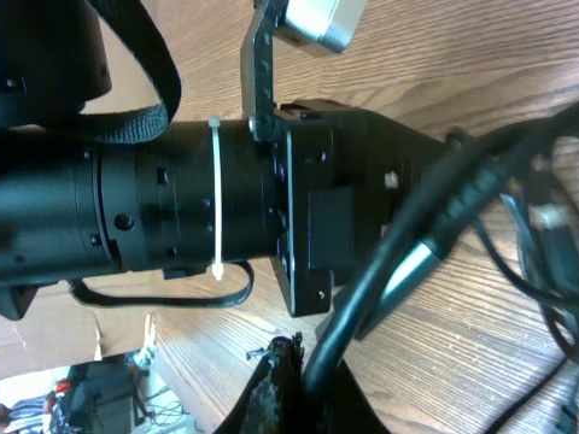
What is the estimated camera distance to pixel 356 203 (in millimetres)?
132

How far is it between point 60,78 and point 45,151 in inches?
1.13

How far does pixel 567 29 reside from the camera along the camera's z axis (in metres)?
0.235

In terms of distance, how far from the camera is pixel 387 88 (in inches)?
13.79

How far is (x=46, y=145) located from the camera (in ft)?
0.428

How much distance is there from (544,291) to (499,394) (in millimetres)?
88

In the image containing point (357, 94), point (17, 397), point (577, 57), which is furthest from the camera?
point (17, 397)

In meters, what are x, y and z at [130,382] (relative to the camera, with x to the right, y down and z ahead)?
(-1.349, 1.418, 3.415)

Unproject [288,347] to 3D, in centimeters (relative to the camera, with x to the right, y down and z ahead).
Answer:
(0.0, 2.8, 8.5)

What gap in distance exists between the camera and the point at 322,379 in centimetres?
7.1

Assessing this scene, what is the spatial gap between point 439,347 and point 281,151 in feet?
0.870

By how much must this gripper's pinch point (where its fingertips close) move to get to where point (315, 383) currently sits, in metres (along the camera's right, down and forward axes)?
(-0.001, -0.004, -0.023)

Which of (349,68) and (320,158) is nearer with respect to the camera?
(320,158)

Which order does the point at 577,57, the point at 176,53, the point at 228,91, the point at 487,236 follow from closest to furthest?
the point at 577,57
the point at 487,236
the point at 228,91
the point at 176,53

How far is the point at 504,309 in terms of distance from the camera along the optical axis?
27.4 centimetres

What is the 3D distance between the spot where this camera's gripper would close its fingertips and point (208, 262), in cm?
6.6

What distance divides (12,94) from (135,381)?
3836 millimetres

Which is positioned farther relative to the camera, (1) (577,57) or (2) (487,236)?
(2) (487,236)

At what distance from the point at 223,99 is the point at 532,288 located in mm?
488

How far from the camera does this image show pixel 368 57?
36.6 centimetres

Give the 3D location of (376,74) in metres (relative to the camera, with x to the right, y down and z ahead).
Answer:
(0.082, -0.133, 0.359)

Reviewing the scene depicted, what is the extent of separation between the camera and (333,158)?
118 mm

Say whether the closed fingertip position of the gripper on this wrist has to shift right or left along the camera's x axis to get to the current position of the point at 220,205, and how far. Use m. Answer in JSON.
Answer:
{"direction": "left", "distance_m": 0.029}

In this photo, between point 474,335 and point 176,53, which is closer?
point 474,335

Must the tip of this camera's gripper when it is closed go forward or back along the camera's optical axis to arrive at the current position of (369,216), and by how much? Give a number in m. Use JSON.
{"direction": "forward", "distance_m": 0.042}

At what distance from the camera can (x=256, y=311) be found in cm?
54.5

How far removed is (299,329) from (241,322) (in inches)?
5.37
